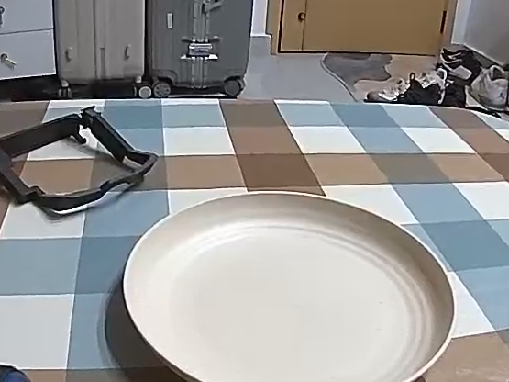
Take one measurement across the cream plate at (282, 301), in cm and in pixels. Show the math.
True size ≈ 22.7 cm
Opposite edges: (124, 291), (453, 313)
Apparent size = √((453 − 124)² + (313 − 291)²) = 330 px
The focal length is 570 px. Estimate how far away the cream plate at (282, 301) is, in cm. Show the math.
Depth = focal length × true size ÷ apparent size = 570 × 22.7 ÷ 330 = 39.2 cm
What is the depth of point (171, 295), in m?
0.385
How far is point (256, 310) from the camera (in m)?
0.381
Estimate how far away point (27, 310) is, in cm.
37.6
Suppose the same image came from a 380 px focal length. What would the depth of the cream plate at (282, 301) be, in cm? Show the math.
Depth = focal length × true size ÷ apparent size = 380 × 22.7 ÷ 330 = 26.1 cm
